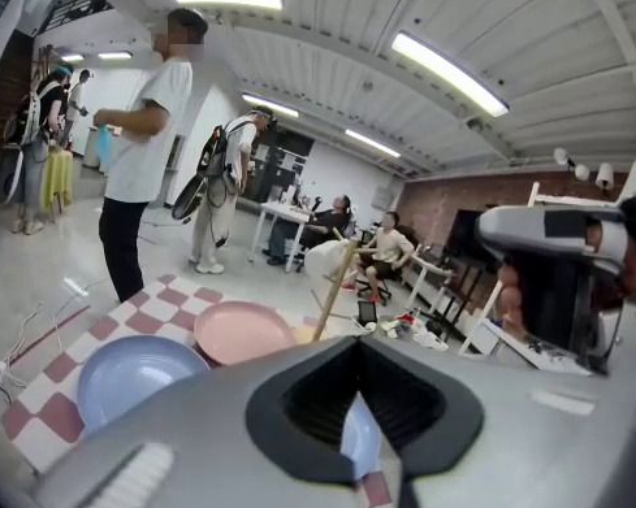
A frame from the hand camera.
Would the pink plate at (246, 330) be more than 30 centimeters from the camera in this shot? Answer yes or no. Yes.
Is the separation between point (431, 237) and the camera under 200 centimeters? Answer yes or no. No.
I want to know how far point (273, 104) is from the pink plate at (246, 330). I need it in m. They're about 4.071 meters apart.
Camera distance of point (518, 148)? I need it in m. That's 1.675 meters.
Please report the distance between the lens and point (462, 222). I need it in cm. Its depth is about 226.3 centimeters.
